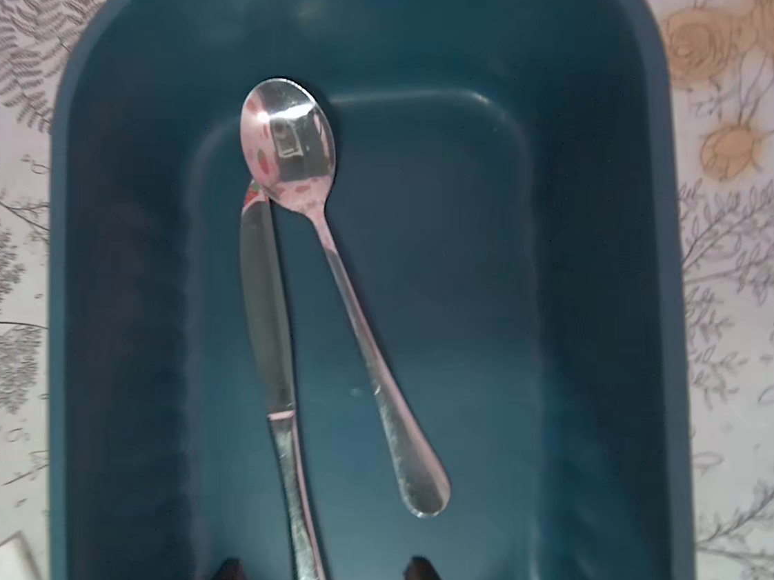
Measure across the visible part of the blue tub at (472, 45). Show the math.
Actual size: about 16.3 cm
Edges: (51, 341), (682, 330)
Size in the image = sqrt((682 - 51)^2 + (341 - 330)^2) = 631 px
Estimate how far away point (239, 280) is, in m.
0.19
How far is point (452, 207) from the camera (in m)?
0.18
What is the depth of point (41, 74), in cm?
21.0
